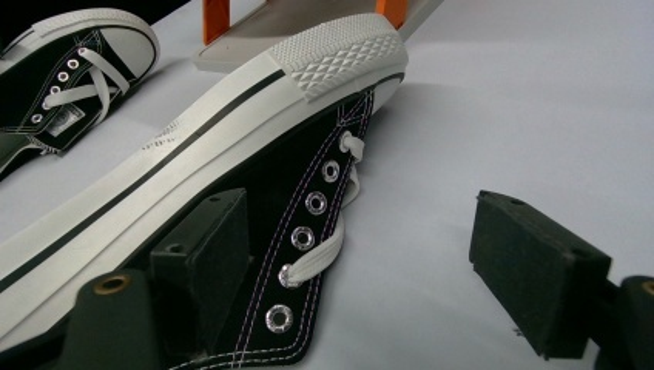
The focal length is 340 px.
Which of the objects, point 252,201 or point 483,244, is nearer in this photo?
point 483,244

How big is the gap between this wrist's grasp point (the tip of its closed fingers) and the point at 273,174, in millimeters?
42

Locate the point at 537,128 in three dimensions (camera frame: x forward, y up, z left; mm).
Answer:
(162, 28, -103)

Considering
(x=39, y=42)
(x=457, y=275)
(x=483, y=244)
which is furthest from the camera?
(x=39, y=42)

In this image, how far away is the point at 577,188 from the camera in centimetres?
13.4

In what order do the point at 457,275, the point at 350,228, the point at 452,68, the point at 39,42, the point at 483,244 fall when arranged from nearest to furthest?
the point at 483,244, the point at 457,275, the point at 350,228, the point at 452,68, the point at 39,42

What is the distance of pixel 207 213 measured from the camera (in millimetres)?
81

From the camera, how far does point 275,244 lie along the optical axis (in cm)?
13.5

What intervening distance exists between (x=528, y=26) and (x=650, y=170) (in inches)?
5.37

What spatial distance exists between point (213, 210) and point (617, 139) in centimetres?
16.8

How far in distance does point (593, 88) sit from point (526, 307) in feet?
0.484

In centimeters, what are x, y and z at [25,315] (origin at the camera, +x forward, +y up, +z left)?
(9.8, -3.8, 8.9)

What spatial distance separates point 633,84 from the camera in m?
0.161

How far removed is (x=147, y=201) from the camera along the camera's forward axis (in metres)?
0.116

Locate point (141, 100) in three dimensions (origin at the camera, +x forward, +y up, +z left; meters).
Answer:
(0.363, 0.093, 0.201)

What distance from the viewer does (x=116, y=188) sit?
0.118 metres

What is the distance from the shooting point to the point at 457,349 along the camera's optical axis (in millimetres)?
110

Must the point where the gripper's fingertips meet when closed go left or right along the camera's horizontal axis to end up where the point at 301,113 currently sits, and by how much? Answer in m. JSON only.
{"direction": "left", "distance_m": 0.019}

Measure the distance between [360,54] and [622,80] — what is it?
134mm

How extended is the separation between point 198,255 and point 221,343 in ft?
0.236

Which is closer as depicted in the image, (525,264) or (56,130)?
(525,264)

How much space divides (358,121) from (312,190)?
4.2 centimetres

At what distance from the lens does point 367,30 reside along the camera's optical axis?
15.1 centimetres

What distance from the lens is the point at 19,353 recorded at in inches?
2.29

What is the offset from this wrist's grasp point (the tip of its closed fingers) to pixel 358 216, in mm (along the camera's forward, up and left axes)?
(49, -6, -7)

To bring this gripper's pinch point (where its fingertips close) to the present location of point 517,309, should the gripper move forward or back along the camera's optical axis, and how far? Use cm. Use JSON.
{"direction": "back", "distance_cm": 3.1}
